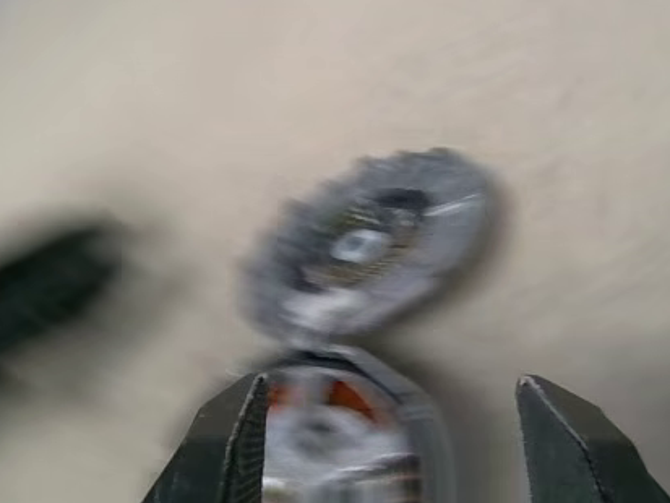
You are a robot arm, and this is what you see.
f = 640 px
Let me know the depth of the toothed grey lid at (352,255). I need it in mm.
191 millimeters
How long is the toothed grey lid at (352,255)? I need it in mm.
84 millimeters
